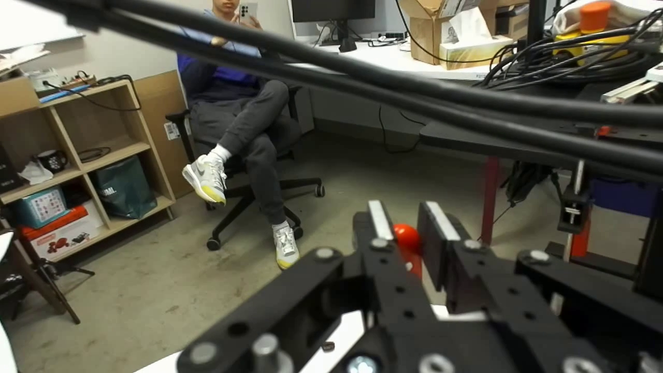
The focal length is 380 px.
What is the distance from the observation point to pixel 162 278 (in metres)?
1.759

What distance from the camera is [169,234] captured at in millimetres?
2106

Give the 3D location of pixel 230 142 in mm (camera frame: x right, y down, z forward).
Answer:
(-395, -172, 1492)

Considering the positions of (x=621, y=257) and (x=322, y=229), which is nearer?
(x=621, y=257)

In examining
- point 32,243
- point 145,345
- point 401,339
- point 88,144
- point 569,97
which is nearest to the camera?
point 401,339

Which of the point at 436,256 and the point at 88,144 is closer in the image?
the point at 436,256

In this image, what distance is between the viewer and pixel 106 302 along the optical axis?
65.59 inches

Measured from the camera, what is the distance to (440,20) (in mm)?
1447

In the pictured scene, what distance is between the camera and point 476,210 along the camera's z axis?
74.61 inches

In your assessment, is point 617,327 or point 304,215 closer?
point 617,327

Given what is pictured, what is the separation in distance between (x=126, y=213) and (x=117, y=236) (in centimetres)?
28.1

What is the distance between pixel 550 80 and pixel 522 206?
4.702ft

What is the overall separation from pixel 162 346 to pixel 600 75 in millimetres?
1517

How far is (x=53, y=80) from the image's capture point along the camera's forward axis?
67.60 inches

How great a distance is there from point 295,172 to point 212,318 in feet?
4.328

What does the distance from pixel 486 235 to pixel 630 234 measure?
0.570 metres

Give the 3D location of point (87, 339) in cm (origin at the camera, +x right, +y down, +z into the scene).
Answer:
(-95.4, 59.9, 149.0)

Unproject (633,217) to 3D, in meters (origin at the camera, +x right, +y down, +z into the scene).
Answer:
(1.332, 0.136, 1.671)

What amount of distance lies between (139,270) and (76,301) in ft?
0.914

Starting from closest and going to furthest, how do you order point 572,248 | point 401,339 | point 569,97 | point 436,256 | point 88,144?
point 401,339 < point 436,256 < point 572,248 < point 569,97 < point 88,144

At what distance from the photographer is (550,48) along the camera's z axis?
0.661m

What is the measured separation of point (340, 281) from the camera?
4.57 inches

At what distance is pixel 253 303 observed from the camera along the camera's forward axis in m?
0.097
